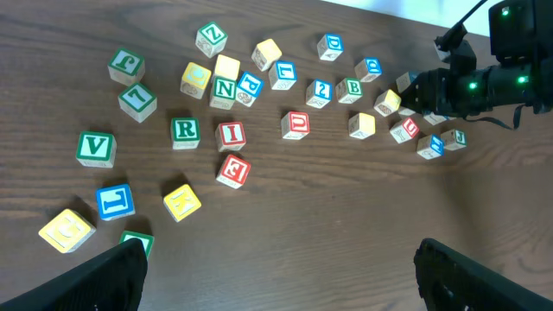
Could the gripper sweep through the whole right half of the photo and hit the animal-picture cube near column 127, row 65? no
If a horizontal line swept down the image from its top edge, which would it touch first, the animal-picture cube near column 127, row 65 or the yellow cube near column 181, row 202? the animal-picture cube
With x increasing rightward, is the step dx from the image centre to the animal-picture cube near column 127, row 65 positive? no
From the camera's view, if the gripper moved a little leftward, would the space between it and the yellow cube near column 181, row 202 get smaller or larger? smaller
